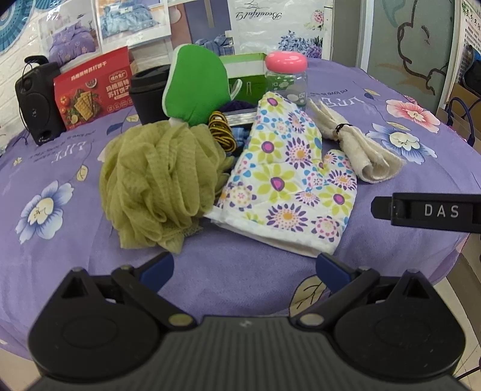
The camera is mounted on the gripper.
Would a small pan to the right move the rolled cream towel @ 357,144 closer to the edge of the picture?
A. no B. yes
A
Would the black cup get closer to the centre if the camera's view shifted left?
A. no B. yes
B
